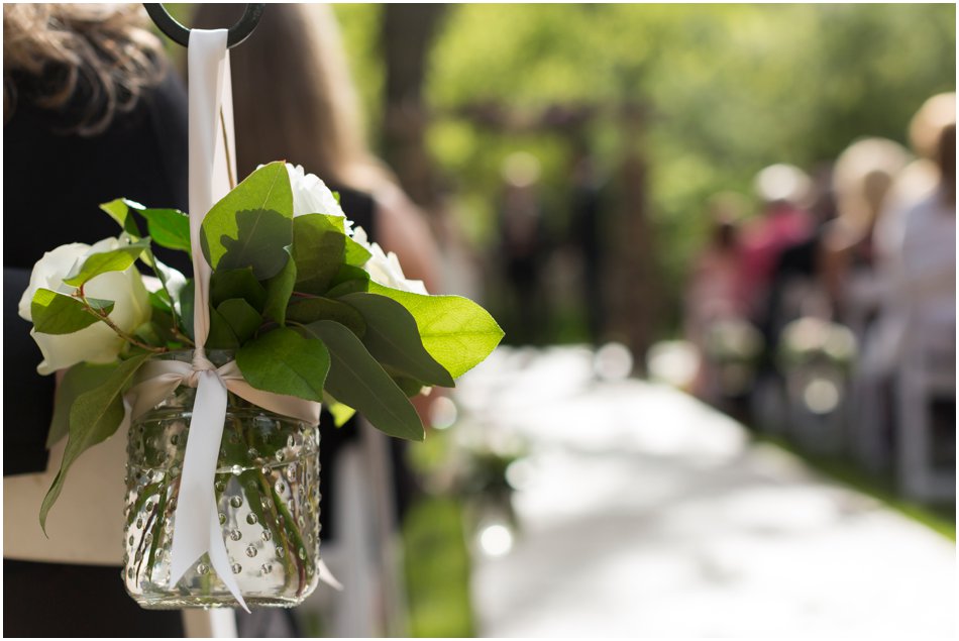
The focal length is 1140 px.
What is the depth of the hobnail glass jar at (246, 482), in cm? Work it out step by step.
Edges: (185, 383), (185, 607)
Physical size ≈ 17.9 cm
Apparent size = 607 - 383 = 224 px
Distance = focal length * physical size / apparent size = 1140 * 17.9 / 224 = 91.1 cm
